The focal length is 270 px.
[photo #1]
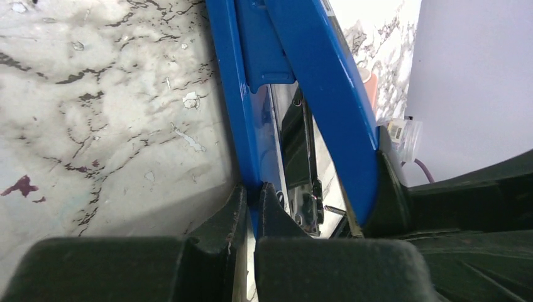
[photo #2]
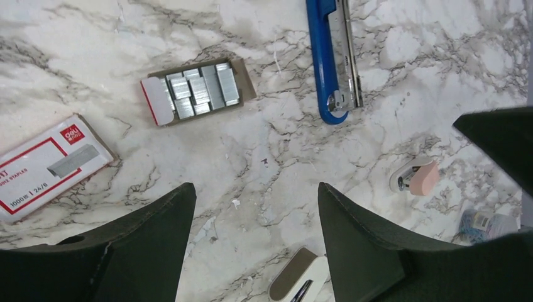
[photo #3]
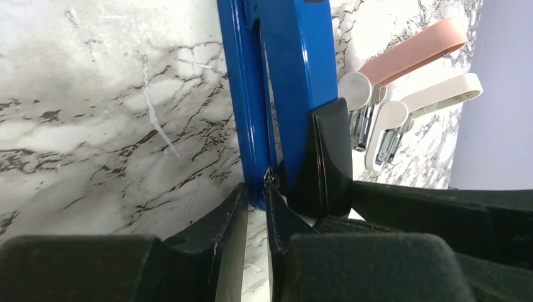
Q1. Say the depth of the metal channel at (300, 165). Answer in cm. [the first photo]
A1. Its depth is about 15.1 cm.

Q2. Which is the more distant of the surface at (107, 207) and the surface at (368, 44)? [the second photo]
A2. The more distant is the surface at (368, 44).

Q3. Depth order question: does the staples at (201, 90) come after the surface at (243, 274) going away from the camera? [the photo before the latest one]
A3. No.

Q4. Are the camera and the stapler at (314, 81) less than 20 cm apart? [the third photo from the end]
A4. Yes.

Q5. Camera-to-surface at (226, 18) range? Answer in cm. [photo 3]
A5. Depth: 11.9 cm.

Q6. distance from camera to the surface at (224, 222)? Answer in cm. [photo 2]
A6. 24.3 cm, roughly.

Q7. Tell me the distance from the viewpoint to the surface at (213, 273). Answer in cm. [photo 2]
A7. Maybe 24.1 cm.

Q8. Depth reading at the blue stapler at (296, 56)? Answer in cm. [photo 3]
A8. About 10.6 cm from the camera.

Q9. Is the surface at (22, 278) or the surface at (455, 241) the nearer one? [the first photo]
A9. Pretty sure it's the surface at (22, 278).

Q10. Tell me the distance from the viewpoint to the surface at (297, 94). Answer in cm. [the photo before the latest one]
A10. I'd say 27.0 cm.

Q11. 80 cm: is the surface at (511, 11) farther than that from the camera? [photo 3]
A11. No.

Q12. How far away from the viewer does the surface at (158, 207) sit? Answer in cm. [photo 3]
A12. I'd estimate 11.9 cm.

